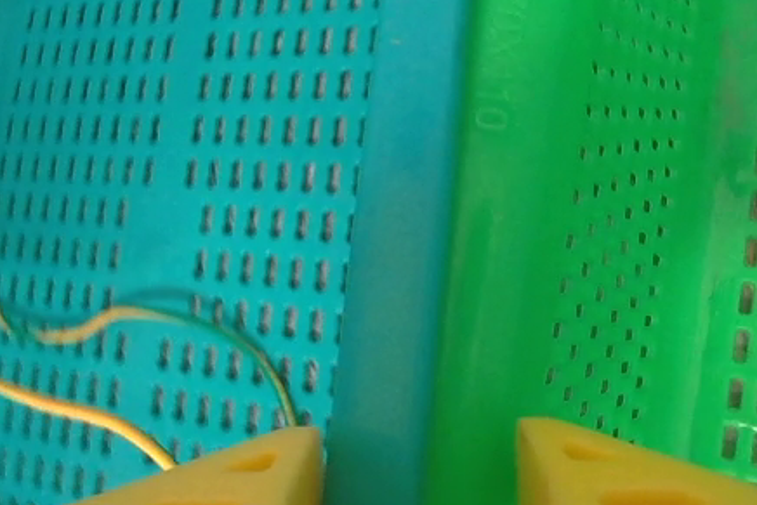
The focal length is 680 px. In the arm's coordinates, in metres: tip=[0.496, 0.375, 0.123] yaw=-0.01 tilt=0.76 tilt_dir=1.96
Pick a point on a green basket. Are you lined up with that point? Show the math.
Green basket: pixel (549, 129)
Going straight down, the gripper lands at: (419, 455)
Error right in the picture ≈ 0.022 m
Error up in the picture ≈ 0.043 m
Picture right, in the arm's axes = (cos(yaw), sin(yaw)) = (cos(-0.01), sin(-0.01)) = (1.000, -0.010)
Picture up, in the arm's axes = (-sin(yaw), cos(yaw)) = (0.010, 1.000)
Move = error right × picture right + error up × picture up = 0.022 × (1.000, -0.010) + 0.043 × (0.010, 1.000) = (0.022, 0.043) m
Target = tip + move = (0.496, 0.375) + (0.022, 0.043) = (0.518, 0.418) m
Length of the move = √(0.022² + 0.043²) = 0.048 m
Lined up (within 0.02 m)? 0.048 ≥ 0.02, so no
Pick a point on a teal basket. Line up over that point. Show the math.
Teal basket: pixel (394, 129)
Going straight down, the gripper lands at: (419, 455)
Error right in the picture ≈ 0.002 m
Error up in the picture ≈ 0.043 m
Picture right, in the arm's axes = (cos(yaw), sin(yaw)) = (cos(-0.01), sin(-0.01)) = (1.000, -0.010)
Picture up, in the arm's axes = (-sin(yaw), cos(yaw)) = (0.010, 1.000)
Move = error right × picture right + error up × picture up = 0.002 × (1.000, -0.010) + 0.043 × (0.010, 1.000) = (0.002, 0.043) m
Target = tip + move = (0.496, 0.375) + (0.002, 0.043) = (0.498, 0.418) m
Length of the move = √(0.002² + 0.043²) = 0.043 m
Lined up to begin with (within 0.02 m)? 0.043 ≥ 0.02, so no
